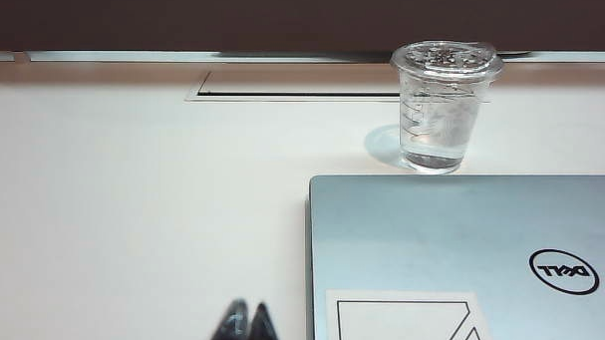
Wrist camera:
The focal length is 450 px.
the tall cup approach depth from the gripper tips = 29.1 cm
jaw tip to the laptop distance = 28.5 cm
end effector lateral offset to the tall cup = Right 13.3 cm
